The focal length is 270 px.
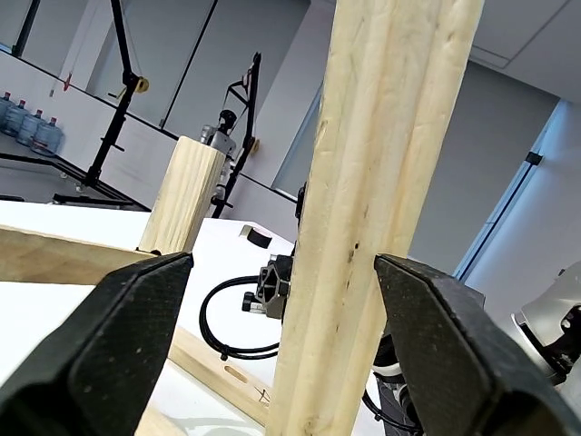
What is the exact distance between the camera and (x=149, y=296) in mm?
71

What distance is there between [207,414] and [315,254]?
253 millimetres

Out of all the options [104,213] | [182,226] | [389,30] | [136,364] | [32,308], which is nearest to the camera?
[136,364]

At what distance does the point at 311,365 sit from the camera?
11.7 centimetres

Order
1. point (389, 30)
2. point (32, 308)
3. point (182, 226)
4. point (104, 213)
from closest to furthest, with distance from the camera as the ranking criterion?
point (389, 30)
point (182, 226)
point (32, 308)
point (104, 213)

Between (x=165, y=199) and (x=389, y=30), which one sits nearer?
(x=389, y=30)

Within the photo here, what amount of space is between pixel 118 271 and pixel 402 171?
0.10 m

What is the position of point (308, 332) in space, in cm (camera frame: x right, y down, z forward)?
(0.7, 4.0, 11.5)

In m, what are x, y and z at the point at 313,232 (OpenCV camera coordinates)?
(0.009, -0.002, 0.108)

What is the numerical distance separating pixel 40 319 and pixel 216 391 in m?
0.20

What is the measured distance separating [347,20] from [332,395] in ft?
0.48

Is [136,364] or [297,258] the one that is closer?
[136,364]

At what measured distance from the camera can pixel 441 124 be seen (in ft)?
0.32

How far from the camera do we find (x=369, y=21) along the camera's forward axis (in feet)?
0.30

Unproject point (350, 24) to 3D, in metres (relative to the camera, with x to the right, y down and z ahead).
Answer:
(0.021, -0.073, 0.094)

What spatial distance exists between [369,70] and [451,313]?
81mm

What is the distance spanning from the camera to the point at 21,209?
17.93 inches

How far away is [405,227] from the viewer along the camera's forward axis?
0.353ft

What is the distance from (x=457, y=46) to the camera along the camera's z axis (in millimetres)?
93

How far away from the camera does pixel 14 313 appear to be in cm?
27.0

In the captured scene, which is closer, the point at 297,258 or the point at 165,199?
the point at 297,258

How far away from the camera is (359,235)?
106mm

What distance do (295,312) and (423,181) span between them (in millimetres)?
72
